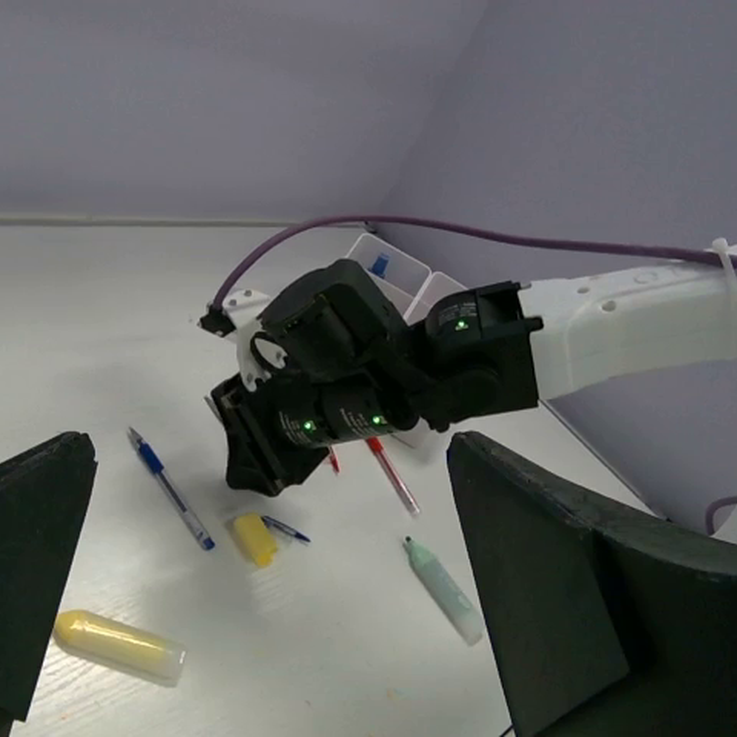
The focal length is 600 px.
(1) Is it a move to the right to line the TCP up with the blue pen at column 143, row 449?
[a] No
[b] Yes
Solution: a
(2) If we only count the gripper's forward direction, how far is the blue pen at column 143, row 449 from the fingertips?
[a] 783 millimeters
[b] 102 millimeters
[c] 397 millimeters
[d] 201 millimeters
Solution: d
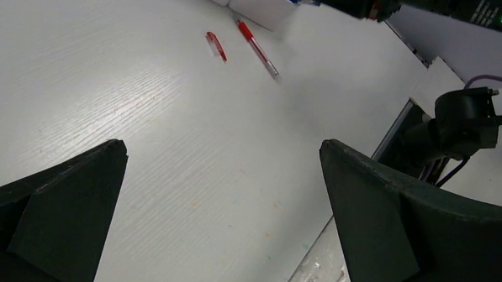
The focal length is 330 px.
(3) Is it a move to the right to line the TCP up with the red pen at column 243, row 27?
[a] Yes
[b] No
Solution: a
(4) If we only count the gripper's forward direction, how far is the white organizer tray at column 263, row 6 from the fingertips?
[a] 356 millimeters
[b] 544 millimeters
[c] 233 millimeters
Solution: a
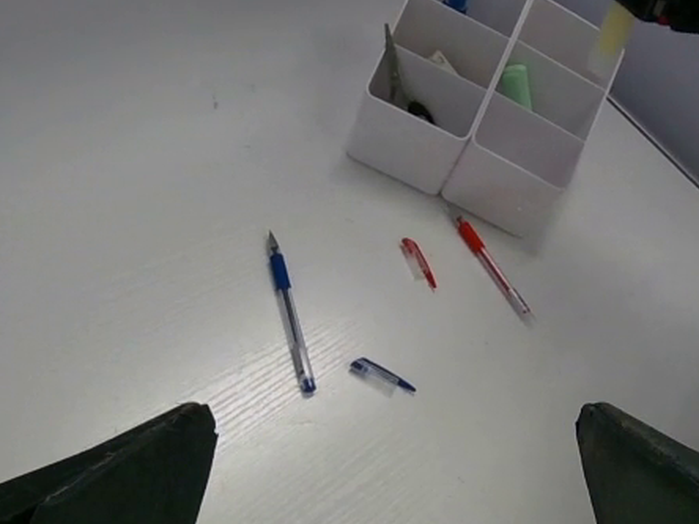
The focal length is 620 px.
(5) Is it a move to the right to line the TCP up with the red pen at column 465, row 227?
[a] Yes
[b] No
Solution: a
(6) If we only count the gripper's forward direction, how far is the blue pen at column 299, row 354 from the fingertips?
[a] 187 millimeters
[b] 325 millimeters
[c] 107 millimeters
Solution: a
